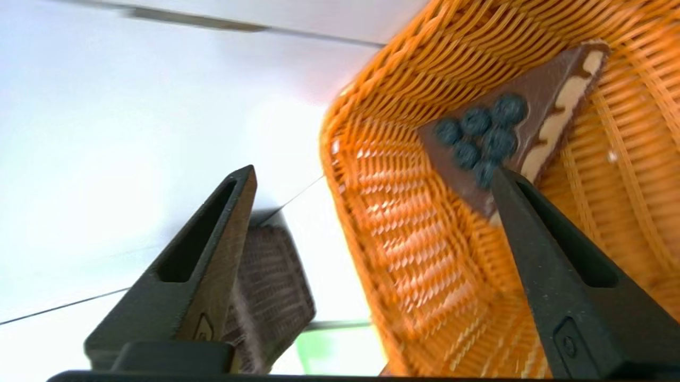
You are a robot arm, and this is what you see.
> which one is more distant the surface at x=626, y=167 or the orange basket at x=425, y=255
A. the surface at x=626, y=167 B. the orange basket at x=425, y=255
B
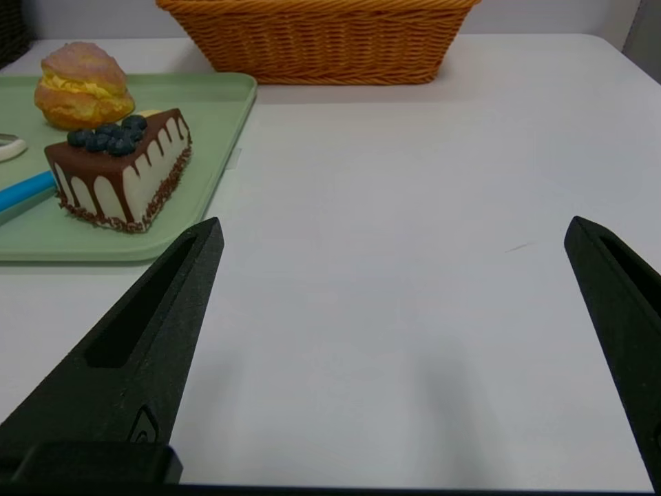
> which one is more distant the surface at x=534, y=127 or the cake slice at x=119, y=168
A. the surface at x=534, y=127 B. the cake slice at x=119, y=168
A
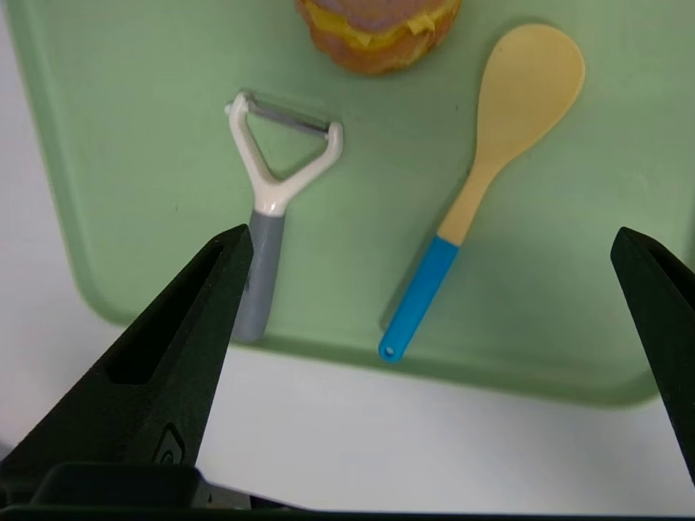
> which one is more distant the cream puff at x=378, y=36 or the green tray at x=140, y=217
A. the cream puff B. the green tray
B
